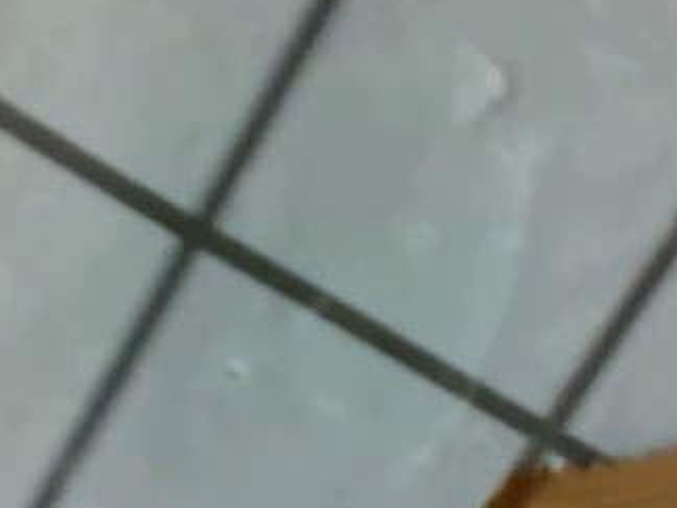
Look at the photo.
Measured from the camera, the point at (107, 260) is 11.5 cm away.
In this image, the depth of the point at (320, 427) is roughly 12.0 cm.
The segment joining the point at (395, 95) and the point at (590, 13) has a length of 1.8 cm.
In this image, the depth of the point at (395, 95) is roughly 11.5 cm.
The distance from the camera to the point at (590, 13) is 11.5 cm.
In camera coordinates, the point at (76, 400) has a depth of 11.8 cm.
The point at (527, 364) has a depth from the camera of 12.1 cm.
